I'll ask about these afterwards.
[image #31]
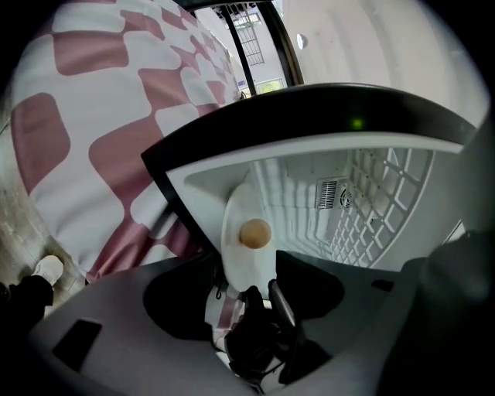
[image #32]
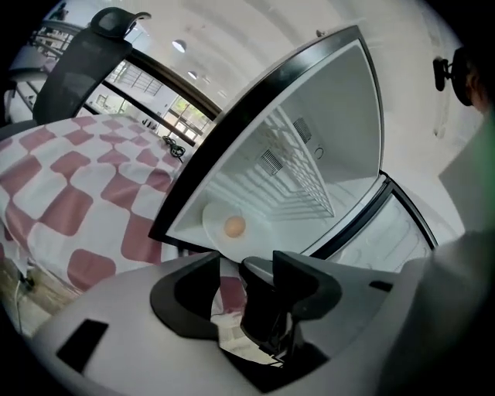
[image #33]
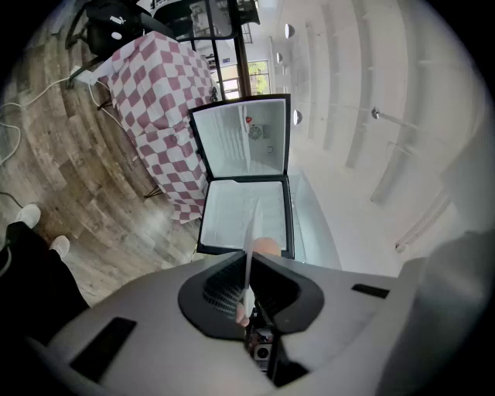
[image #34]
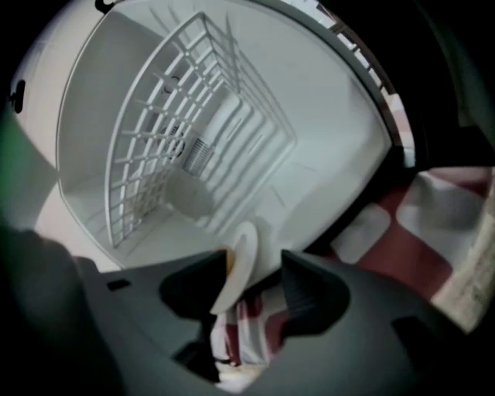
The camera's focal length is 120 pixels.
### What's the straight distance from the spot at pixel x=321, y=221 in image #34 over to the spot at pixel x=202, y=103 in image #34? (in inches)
10.2 in

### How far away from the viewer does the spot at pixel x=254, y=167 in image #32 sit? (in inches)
14.3 in

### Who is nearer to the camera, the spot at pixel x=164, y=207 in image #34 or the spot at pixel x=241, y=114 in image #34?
The spot at pixel x=241, y=114 in image #34

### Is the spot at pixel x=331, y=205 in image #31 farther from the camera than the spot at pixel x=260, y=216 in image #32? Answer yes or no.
No

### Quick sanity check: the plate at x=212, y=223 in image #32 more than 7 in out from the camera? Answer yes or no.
Yes

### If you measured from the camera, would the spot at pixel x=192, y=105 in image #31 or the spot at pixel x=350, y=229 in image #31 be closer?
The spot at pixel x=192, y=105 in image #31

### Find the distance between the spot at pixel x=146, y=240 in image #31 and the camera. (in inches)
3.5 in

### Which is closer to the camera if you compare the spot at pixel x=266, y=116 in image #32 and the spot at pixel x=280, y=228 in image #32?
The spot at pixel x=266, y=116 in image #32

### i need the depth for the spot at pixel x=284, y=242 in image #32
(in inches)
15.8 in

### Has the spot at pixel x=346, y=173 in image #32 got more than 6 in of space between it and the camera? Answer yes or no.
Yes

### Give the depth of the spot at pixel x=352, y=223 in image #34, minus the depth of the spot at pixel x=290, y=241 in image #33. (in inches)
-14.9 in

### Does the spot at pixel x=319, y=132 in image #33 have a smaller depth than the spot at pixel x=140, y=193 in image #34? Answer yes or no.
No

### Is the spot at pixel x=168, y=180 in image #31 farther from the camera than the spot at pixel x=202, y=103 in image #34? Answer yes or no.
No

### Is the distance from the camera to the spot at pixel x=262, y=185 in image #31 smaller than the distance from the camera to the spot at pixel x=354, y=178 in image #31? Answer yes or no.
No

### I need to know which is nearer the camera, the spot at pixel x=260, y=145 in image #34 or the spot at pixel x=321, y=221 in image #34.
The spot at pixel x=321, y=221 in image #34

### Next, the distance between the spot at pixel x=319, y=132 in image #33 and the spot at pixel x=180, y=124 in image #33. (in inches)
152.0 in

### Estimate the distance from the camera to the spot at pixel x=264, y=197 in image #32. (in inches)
17.6 in

